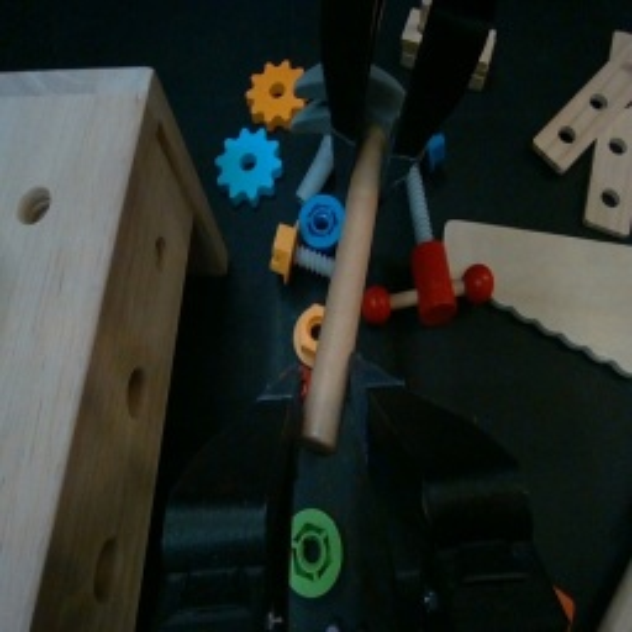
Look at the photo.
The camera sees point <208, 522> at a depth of 70 mm.
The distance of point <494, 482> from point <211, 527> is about 53 mm.
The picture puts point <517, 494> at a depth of 71 mm.
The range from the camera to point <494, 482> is 72 mm.
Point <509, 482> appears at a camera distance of 72 mm.
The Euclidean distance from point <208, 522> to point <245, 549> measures 8 mm.
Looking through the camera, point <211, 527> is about 70 mm away.
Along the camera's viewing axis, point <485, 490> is 72 mm out.
